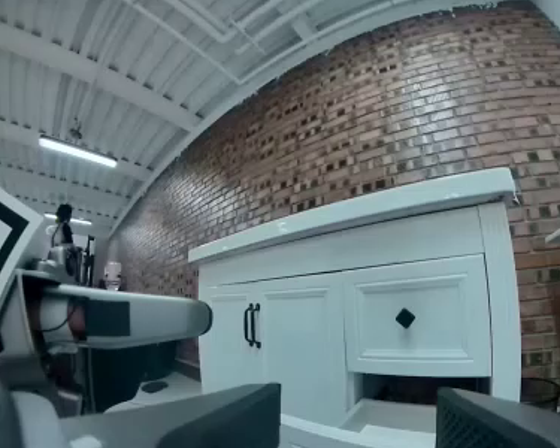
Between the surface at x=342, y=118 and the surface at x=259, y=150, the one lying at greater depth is the surface at x=259, y=150.
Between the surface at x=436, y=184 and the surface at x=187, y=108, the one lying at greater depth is the surface at x=187, y=108.
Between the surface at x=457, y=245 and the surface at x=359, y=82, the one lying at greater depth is the surface at x=359, y=82.
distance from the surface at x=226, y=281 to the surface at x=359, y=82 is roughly 1.3m
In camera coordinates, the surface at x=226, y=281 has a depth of 0.8m.
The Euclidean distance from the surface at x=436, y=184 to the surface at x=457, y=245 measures 0.1m.
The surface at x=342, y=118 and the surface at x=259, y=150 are 0.7m apart.
